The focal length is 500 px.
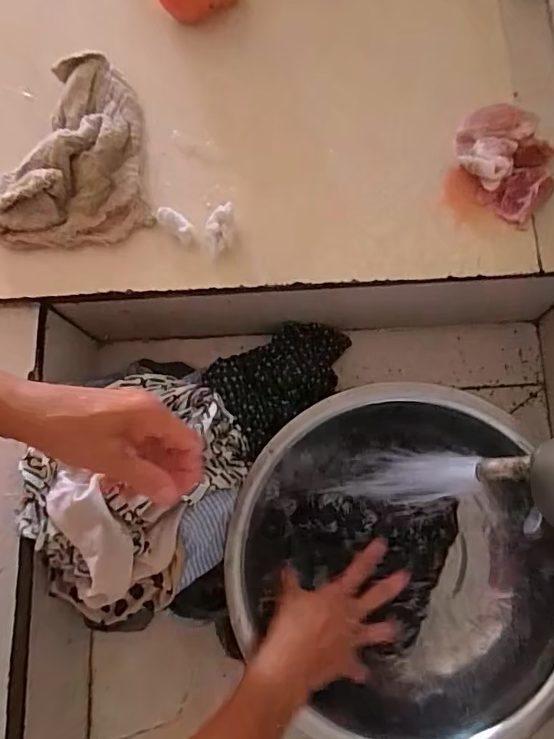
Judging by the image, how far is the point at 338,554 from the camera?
0.508 metres

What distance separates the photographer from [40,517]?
1.468ft

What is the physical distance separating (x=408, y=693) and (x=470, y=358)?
1.216 feet

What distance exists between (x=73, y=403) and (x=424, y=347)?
40.6 centimetres

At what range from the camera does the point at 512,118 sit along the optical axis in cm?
48.3

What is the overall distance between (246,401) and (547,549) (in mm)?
355

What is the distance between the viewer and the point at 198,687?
0.535 metres

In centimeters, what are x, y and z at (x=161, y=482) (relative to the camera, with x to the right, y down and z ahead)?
(-8.2, 8.2, 36.5)

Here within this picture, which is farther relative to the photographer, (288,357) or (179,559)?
(288,357)

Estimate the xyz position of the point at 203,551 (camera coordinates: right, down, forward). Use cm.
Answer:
(-6.9, 17.7, 48.2)

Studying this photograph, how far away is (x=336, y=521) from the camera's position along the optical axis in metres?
0.511

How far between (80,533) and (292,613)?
208 mm

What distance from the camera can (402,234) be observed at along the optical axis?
504 millimetres

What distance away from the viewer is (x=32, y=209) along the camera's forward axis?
514mm

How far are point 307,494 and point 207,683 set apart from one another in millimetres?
238

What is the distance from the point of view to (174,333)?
616 millimetres

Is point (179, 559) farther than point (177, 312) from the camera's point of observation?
No

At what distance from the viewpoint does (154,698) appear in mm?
530

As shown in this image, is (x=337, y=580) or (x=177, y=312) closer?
(x=337, y=580)

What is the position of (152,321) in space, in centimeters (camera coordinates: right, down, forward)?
(-14.0, -5.3, 58.9)

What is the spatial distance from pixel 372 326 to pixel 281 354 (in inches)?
4.91
